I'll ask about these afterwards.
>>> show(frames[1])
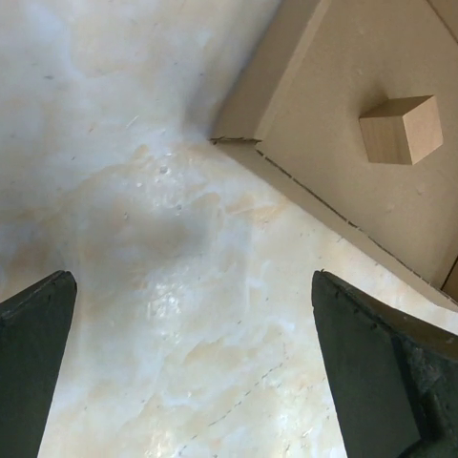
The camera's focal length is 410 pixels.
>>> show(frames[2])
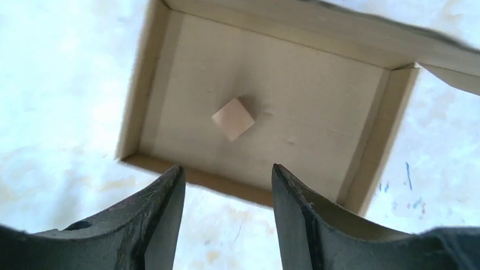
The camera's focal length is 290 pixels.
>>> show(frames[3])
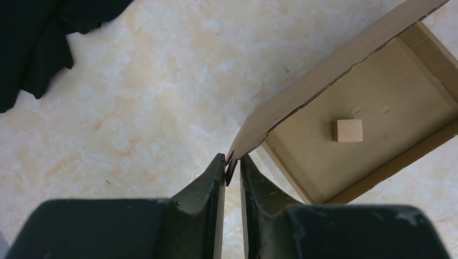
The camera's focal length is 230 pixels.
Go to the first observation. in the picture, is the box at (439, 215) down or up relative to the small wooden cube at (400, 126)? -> down
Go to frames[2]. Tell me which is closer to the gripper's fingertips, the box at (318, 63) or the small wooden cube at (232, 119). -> small wooden cube
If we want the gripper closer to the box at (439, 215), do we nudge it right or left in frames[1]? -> right
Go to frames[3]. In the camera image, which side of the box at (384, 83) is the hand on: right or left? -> left
